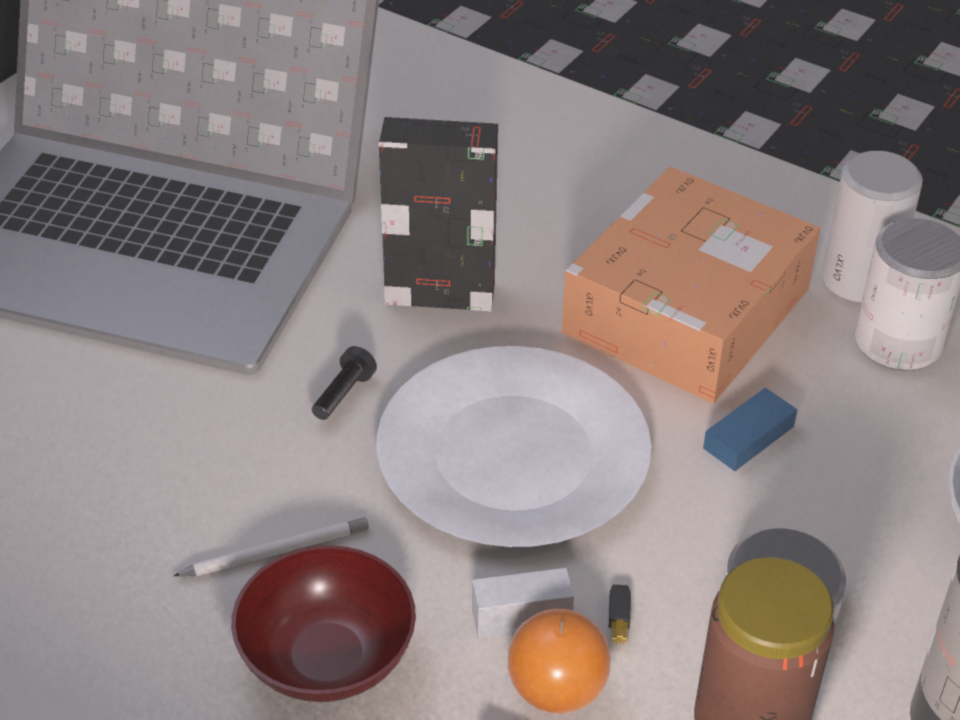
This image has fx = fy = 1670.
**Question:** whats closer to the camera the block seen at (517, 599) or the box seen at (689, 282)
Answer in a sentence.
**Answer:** Pretty sure it's the block.

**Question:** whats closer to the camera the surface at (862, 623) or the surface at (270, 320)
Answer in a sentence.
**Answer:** Pretty sure it's the surface at (862, 623).

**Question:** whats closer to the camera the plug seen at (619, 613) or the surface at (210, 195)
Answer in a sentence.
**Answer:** Pretty sure it's the plug seen at (619, 613).

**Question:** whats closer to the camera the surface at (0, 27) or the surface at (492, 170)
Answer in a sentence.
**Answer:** Pretty sure it's the surface at (492, 170).

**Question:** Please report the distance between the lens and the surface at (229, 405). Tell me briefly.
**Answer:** Roughly 1.36 m.

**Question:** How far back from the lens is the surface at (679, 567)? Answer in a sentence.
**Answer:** It's roughly 1.24 m from the lens.

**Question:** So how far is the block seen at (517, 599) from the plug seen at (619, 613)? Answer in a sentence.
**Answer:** That's roughly 0.08 m.

